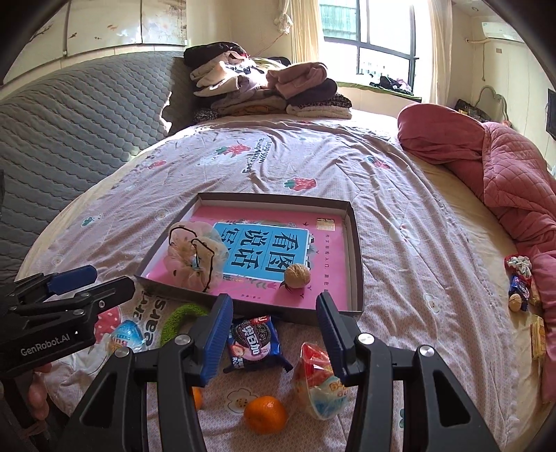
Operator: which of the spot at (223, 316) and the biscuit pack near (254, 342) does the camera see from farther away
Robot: biscuit pack near (254, 342)
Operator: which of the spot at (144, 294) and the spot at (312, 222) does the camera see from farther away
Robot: spot at (312, 222)
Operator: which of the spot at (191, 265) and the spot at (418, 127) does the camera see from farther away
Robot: spot at (418, 127)
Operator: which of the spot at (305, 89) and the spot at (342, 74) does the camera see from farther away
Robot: spot at (342, 74)
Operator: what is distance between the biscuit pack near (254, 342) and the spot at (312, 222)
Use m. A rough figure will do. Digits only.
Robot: 0.23
